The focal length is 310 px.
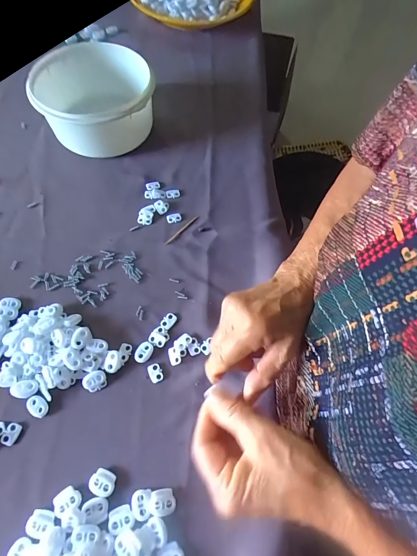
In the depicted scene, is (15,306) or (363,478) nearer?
(363,478)

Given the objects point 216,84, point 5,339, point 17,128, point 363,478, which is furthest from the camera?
point 216,84

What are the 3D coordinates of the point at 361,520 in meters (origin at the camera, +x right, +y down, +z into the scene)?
(0.099, 0.156, 0.200)

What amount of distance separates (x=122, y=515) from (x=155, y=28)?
0.70 meters

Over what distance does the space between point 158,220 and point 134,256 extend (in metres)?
0.06

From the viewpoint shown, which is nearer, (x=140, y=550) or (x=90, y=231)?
(x=140, y=550)

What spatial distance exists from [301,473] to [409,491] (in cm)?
6.1

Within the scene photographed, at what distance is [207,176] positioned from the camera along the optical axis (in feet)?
1.44

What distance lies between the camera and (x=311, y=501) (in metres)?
0.20

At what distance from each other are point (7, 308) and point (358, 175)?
402 millimetres

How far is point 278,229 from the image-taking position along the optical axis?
1.326ft

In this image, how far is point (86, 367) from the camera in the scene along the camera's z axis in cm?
31.4

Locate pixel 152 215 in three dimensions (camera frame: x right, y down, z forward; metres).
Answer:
(-0.073, -0.081, 0.403)

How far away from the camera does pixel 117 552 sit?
9.89 inches

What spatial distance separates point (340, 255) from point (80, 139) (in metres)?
0.36

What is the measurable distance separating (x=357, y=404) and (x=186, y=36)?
638 mm

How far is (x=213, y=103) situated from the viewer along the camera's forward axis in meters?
0.58

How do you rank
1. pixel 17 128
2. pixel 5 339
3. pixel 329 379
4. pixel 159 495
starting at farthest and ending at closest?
pixel 17 128, pixel 5 339, pixel 159 495, pixel 329 379

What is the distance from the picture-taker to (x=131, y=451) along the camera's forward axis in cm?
29.1

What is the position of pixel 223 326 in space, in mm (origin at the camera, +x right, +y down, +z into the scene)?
(13, 42, 269)

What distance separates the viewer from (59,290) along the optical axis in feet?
1.17

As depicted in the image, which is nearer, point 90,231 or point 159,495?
point 159,495

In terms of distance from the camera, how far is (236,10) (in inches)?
22.23
